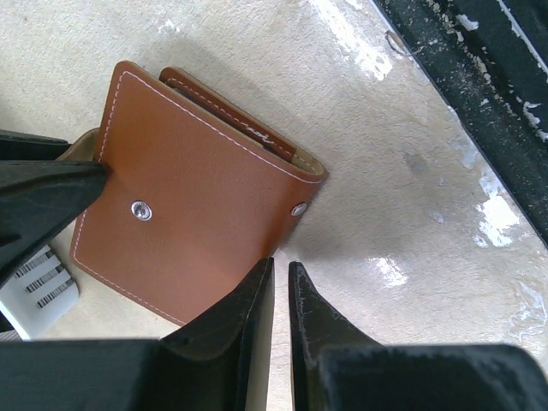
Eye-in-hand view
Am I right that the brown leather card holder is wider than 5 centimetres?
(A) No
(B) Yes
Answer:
(B)
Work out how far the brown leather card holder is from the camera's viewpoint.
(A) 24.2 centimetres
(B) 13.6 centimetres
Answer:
(B)
